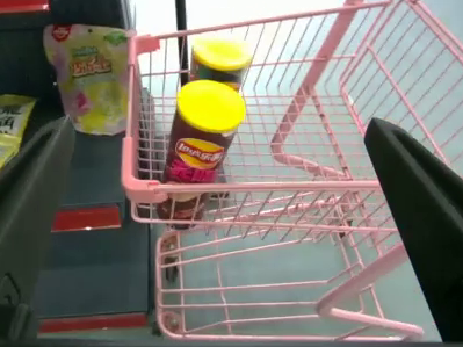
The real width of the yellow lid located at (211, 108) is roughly 7 centimeters.
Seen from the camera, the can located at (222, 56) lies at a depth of 43 centimeters.
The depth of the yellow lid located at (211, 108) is 37 centimeters.
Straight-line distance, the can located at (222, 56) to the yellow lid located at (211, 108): 9 centimeters.
